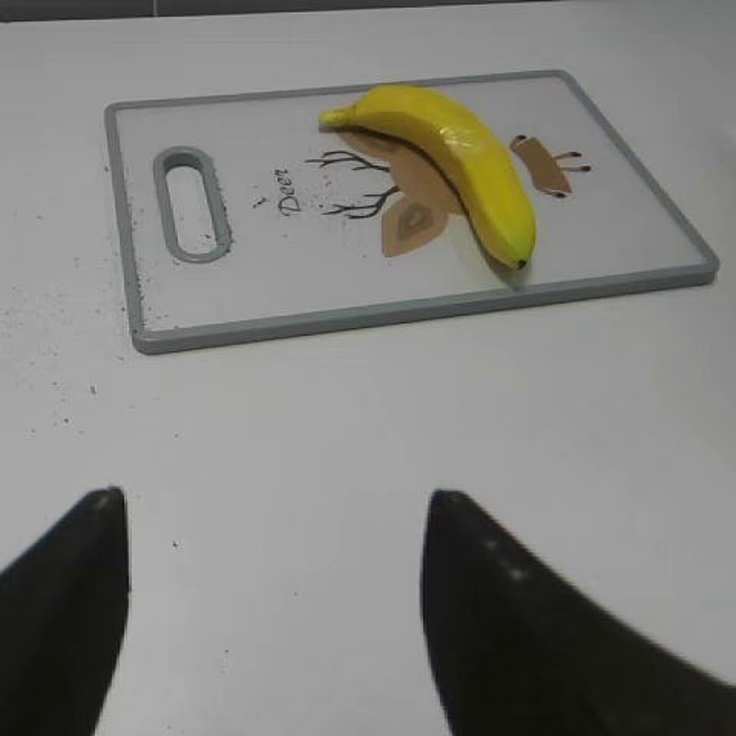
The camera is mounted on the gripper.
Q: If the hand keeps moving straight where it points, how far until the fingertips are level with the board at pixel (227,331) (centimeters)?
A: 29.0
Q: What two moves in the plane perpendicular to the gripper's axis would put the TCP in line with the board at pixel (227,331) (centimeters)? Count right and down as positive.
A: -2.3, 6.5
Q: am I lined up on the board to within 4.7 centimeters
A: nope
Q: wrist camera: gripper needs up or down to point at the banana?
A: up
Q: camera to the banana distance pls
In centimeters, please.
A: 47.2
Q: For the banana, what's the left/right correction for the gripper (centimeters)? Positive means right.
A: 11.7
